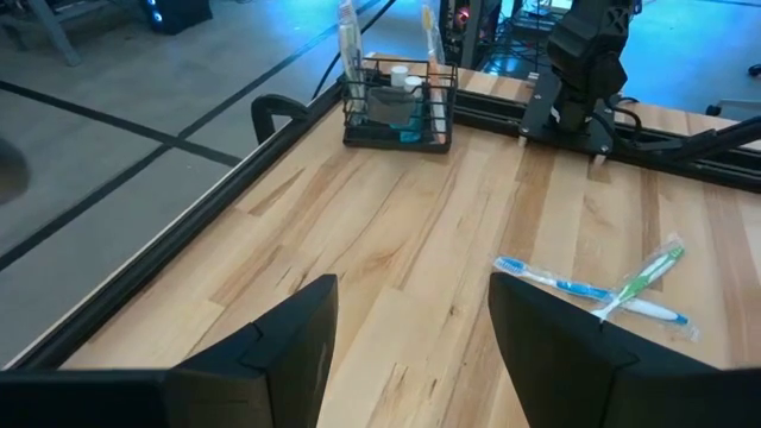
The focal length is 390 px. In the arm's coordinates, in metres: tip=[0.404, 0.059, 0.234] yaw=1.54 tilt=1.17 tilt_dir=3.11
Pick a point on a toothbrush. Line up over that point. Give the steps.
Toothbrush: at (661, 315)
Spot straight below the gripper: below the picture
Offset right in the picture ≈ 0.254 m
Offset up in the picture ≈ 0.137 m
Picture right, in the arm's axes = (cos(yaw), sin(yaw)) = (cos(1.54), sin(1.54)) = (0.031, 1.000)
Picture up, in the arm's axes = (-sin(yaw), cos(yaw)) = (-1.000, 0.031)
Move = offset right × picture right + offset up × picture up = 0.254 × (0.031, 1.000) + 0.137 × (-1.000, 0.031) = (-0.129, 0.258) m
New position = tip + move = (0.404, 0.059) + (-0.129, 0.258) = (0.275, 0.317) m
Length of the move = √((-0.129)² + 0.258²) = 0.288 m
Lined up before the move (within 0.02 m)? 0.288 ≥ 0.02, so no
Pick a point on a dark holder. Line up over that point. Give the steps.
Dark holder: at (376, 108)
Spot straight below the gripper: below the picture
Offset right in the picture ≈ -0.021 m
Offset up in the picture ≈ 0.398 m
Picture right, in the arm's axes = (cos(yaw), sin(yaw)) = (cos(1.54), sin(1.54)) = (0.031, 1.000)
Picture up, in the arm's axes = (-sin(yaw), cos(yaw)) = (-1.000, 0.031)
Move = offset right × picture right + offset up × picture up = -0.021 × (0.031, 1.000) + 0.398 × (-1.000, 0.031) = (-0.399, -0.009) m
New position = tip + move = (0.404, 0.059) + (-0.399, -0.009) = (0.005, 0.050) m
Length of the move = √((-0.399)² + (-0.009)²) = 0.399 m
Lined up before the move (within 0.02 m)? 0.399 ≥ 0.02, so no
